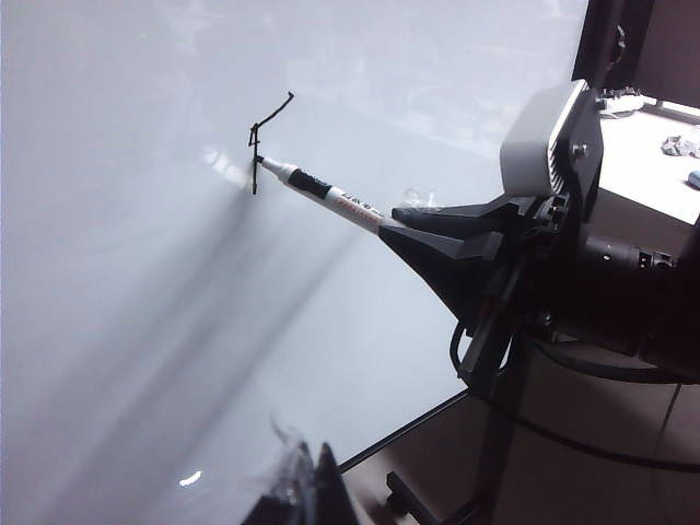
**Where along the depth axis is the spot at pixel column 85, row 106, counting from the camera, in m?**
0.270 m.

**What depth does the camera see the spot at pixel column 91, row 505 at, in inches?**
15.6 in.

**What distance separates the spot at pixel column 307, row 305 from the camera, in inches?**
17.2 in.

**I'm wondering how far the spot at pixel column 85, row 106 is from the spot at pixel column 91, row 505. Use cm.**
31.3 cm.

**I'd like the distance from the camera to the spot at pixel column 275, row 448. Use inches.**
19.6 in.

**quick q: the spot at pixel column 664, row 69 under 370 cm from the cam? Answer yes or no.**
Yes.

